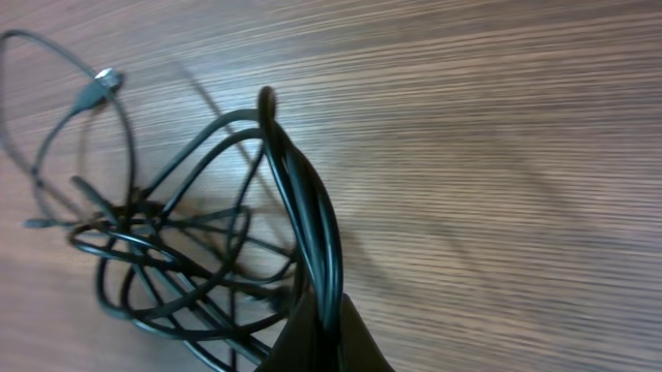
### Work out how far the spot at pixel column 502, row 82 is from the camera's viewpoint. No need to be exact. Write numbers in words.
One hundred fifty-nine millimetres

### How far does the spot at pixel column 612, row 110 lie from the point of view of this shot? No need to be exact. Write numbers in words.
One hundred forty-two millimetres

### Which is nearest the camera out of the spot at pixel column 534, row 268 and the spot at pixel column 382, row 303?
The spot at pixel column 534, row 268

